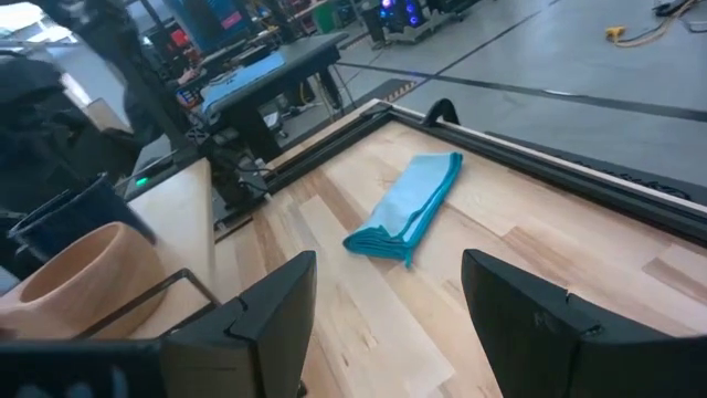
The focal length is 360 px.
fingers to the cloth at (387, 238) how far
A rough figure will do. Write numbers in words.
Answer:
thirty-four centimetres
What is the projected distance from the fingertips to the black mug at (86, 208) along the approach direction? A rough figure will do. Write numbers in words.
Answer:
twenty-four centimetres
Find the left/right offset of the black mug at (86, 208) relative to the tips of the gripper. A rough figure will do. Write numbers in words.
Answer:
left twenty-eight centimetres
